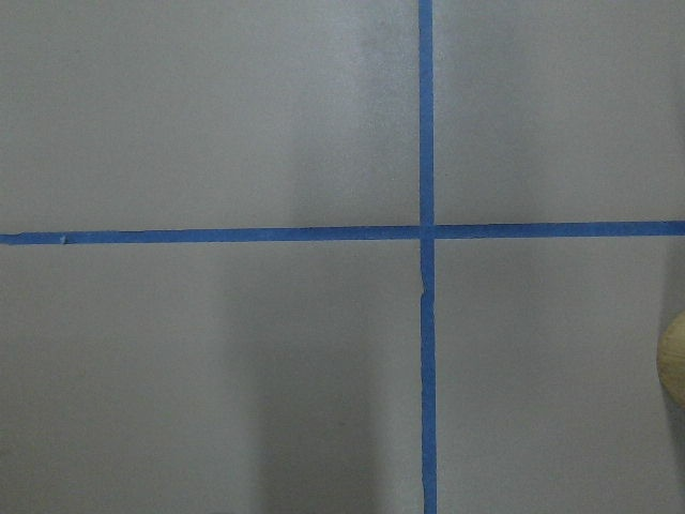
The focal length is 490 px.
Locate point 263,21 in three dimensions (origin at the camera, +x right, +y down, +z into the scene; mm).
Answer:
(-61, -181, 382)

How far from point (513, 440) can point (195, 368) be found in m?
0.237

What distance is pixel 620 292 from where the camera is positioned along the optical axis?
0.345 metres

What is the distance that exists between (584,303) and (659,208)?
85 mm

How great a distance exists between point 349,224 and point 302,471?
185 mm

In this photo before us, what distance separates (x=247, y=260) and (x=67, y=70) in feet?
0.708

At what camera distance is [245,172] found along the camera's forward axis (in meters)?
0.378

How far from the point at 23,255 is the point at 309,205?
0.769ft

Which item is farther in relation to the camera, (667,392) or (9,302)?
(9,302)

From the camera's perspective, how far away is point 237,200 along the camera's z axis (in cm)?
37.7

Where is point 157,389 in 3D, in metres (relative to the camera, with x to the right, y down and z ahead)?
(-0.141, 0.102, 0.376)

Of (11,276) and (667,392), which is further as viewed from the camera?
(11,276)

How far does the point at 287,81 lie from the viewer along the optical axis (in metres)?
0.378

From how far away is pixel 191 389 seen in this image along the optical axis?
37.3cm

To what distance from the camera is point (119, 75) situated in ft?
1.287

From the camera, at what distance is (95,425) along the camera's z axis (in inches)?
14.92

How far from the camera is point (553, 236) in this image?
0.352 meters

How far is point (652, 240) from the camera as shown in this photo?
34.4cm

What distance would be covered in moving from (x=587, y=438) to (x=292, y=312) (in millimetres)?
225

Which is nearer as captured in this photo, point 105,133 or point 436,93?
point 436,93

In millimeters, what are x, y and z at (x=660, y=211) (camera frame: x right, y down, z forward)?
(223, -31, 345)
